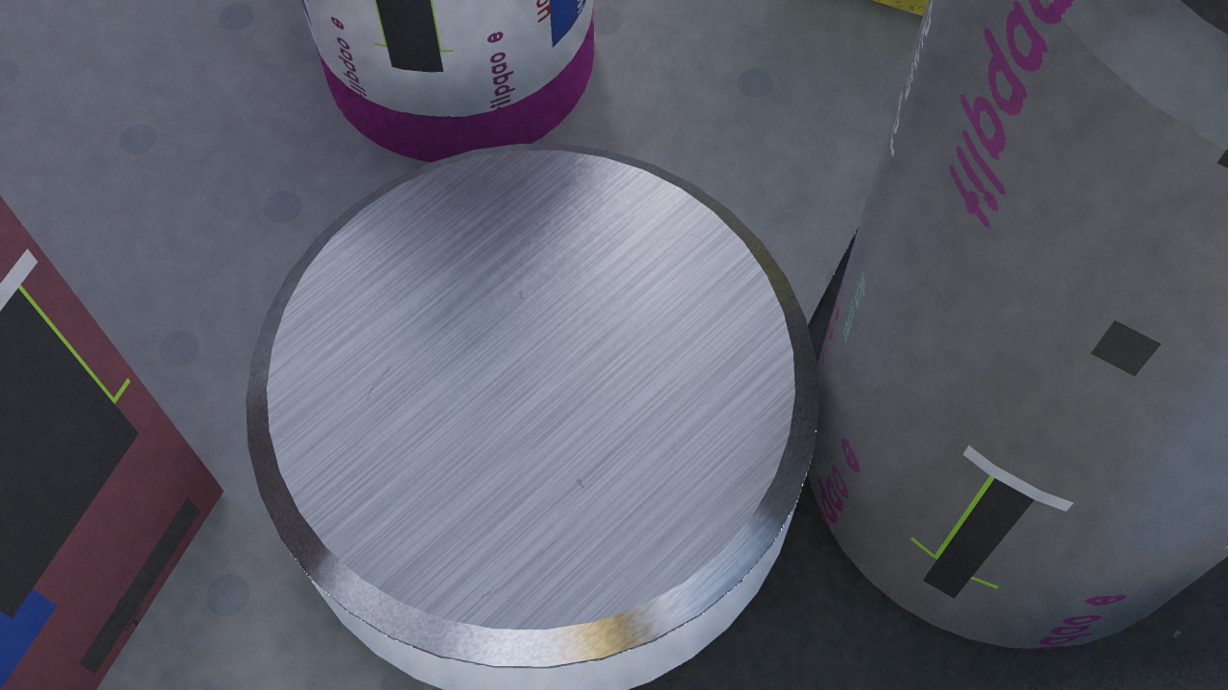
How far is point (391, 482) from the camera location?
193 millimetres

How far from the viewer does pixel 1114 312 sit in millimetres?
124

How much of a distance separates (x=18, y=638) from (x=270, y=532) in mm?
48

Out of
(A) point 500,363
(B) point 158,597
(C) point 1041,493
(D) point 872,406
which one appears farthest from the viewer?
(B) point 158,597

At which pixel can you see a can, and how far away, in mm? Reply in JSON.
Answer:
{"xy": [534, 419], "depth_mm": 197}

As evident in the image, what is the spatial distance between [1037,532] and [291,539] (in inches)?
3.95

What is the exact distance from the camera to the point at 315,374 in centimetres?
20.0

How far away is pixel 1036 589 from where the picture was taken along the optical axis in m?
0.187

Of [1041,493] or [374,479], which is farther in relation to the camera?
[374,479]

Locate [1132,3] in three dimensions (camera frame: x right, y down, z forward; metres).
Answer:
(0.039, -0.026, 0.103)

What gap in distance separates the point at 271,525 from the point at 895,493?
0.103 metres

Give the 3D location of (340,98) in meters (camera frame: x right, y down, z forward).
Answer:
(-0.051, -0.046, 0.257)

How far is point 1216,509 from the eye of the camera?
0.154m

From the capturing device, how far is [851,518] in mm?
209

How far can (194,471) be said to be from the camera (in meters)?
0.215

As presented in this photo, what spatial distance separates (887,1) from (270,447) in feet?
0.498

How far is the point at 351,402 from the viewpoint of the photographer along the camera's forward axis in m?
0.198
